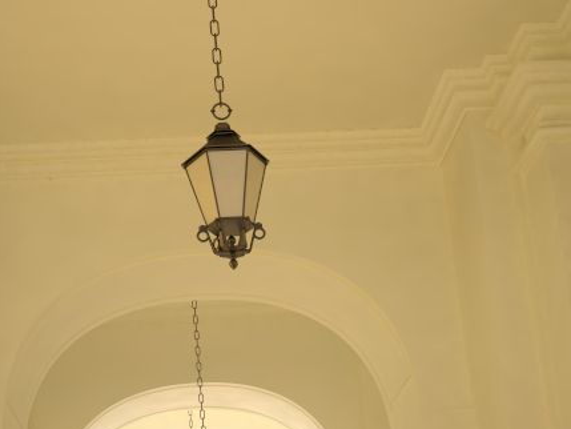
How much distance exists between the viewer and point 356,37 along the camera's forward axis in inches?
371

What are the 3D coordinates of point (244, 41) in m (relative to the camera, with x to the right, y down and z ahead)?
(-0.32, -1.30, 9.33)

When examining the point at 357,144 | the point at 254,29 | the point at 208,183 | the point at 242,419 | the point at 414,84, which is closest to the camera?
the point at 208,183

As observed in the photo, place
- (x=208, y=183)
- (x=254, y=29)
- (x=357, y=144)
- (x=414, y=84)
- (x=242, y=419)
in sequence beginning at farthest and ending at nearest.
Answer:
1. (x=242, y=419)
2. (x=357, y=144)
3. (x=414, y=84)
4. (x=254, y=29)
5. (x=208, y=183)

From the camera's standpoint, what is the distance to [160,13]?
8.89 m

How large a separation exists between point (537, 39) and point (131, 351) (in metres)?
7.17

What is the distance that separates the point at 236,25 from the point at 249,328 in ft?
21.2

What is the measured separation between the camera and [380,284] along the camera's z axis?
10.5 m

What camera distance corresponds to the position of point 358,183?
1085 cm

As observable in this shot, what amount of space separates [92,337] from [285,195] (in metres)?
4.95

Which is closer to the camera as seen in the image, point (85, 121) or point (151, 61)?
point (151, 61)

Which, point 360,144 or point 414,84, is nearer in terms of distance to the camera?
point 414,84

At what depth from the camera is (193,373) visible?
14616mm

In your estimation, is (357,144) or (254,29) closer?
(254,29)

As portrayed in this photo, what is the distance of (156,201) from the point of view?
10601 mm

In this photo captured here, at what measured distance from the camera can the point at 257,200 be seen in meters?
6.77

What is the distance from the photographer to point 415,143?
10.9 metres

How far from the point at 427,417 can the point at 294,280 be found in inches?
75.8

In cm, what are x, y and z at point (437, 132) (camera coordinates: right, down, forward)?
(134, -70, 1063)

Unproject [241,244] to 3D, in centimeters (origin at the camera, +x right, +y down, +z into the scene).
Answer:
(-25, 17, 657)

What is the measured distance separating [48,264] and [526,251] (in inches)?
161

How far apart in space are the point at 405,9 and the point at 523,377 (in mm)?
2953

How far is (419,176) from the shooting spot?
35.9 ft
